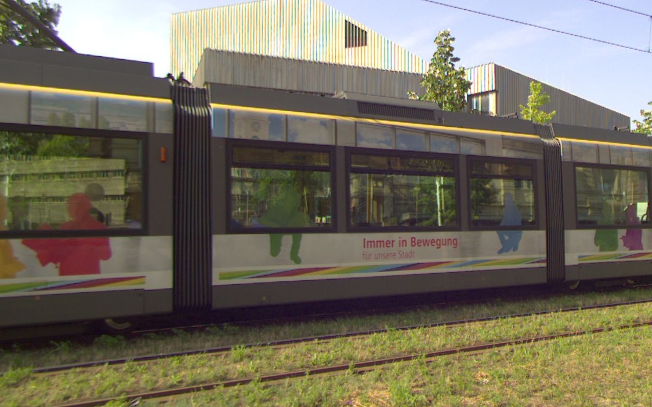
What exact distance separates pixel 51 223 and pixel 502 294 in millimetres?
7130

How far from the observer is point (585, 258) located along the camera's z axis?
10814 millimetres

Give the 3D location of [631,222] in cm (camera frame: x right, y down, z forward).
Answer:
(644, 40, 1127)

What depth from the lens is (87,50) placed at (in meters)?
7.92

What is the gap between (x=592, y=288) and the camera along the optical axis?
10560mm

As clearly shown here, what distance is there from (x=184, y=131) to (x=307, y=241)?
222 cm

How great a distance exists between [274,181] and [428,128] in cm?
277

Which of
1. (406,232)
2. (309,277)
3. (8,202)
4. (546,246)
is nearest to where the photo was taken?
(8,202)

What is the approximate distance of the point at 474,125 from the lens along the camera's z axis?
9988mm

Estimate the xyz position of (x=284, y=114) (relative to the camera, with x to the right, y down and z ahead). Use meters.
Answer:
(-0.58, -1.26, 8.62)

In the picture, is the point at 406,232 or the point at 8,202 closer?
the point at 8,202

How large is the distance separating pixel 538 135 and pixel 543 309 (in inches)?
134

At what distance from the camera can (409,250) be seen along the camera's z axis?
9159mm

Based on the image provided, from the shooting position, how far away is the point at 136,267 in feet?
25.0

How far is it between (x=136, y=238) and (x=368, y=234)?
10.7 feet

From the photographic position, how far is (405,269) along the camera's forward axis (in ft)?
30.0

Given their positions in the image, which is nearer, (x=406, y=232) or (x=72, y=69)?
(x=72, y=69)

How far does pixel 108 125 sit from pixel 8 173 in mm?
1178

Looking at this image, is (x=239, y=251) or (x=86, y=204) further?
(x=239, y=251)

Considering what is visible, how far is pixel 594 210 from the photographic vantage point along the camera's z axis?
10.9 m

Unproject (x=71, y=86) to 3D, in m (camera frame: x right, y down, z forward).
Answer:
(-3.10, -1.40, 7.61)

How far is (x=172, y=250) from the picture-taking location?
781 centimetres

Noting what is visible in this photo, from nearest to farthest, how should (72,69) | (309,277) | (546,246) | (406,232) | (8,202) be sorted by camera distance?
(8,202), (72,69), (309,277), (406,232), (546,246)
